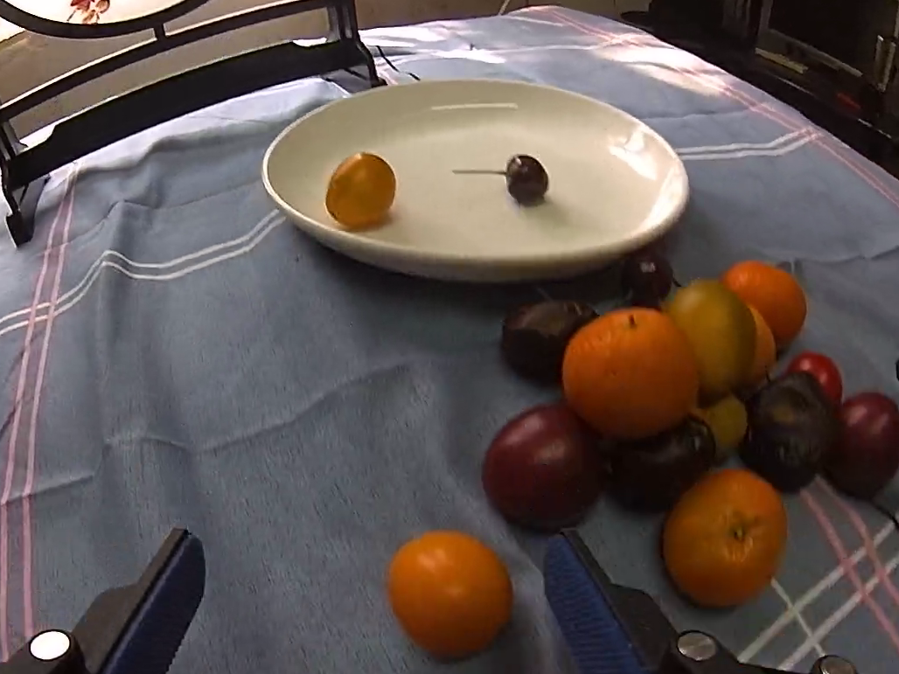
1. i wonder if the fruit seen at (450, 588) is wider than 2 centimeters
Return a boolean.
true
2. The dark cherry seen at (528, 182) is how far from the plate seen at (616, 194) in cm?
6.1
